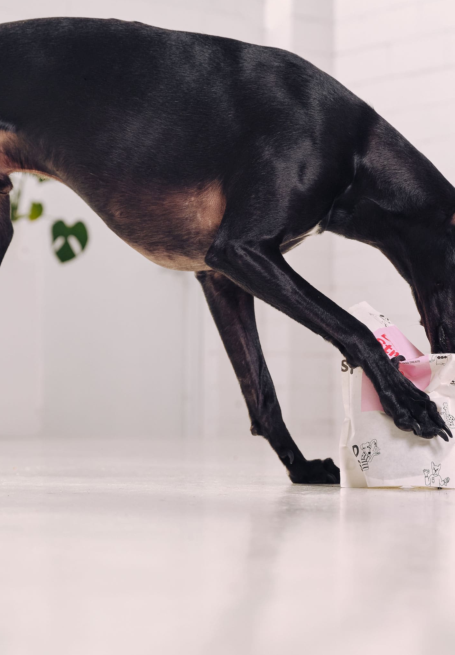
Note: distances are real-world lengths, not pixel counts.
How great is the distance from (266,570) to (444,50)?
715cm

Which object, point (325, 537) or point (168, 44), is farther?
point (168, 44)

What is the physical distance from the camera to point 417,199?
2.69m

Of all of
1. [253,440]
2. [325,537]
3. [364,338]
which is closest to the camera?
[325,537]

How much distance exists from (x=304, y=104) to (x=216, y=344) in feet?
18.9

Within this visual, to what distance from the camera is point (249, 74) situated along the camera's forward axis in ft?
8.72

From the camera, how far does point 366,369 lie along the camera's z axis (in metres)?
2.35

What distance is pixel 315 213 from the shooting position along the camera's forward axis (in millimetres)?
2613

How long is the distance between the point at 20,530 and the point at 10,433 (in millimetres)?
6012

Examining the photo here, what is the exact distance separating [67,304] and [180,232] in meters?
5.29

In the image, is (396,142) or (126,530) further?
(396,142)

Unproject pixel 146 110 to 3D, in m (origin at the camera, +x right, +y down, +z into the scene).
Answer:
(-0.18, -0.48, 2.60)

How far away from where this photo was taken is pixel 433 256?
2.65 meters

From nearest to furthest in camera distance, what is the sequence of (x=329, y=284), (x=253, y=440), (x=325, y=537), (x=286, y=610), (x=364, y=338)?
(x=286, y=610) → (x=325, y=537) → (x=364, y=338) → (x=253, y=440) → (x=329, y=284)

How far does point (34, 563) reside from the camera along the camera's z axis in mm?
1306

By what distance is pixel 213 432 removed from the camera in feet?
27.2

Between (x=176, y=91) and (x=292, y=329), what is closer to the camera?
(x=176, y=91)

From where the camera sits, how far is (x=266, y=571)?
127 cm

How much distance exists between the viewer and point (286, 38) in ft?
27.9

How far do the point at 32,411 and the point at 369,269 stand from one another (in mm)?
2541

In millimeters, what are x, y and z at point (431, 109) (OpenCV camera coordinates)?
(1378, -1476, 8013)

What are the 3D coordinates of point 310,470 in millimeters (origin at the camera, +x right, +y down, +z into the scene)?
(188, 324, 2723)

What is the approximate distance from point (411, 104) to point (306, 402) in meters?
2.21
